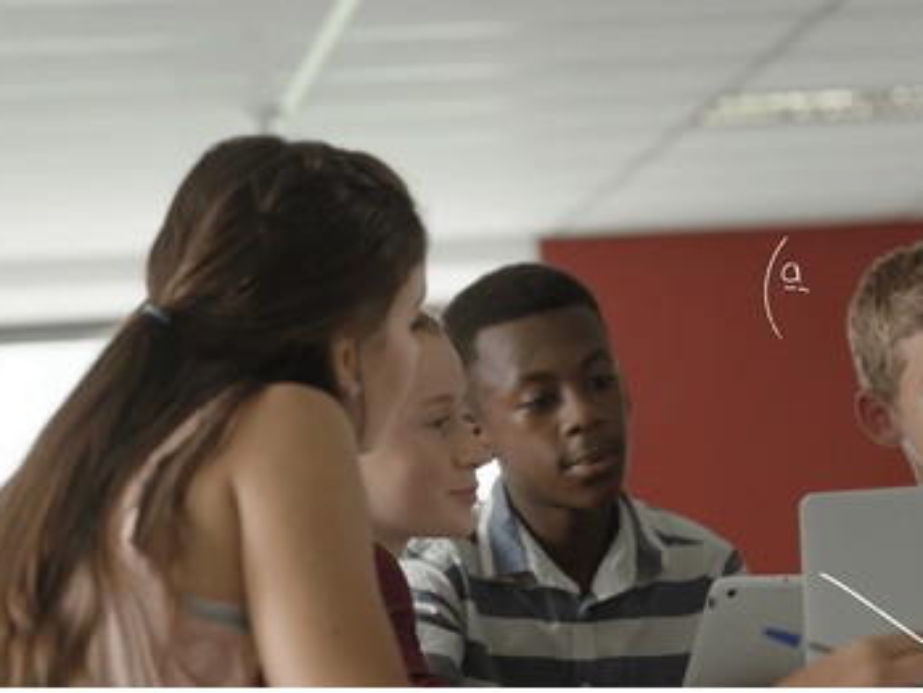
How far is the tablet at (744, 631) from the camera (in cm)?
348.9
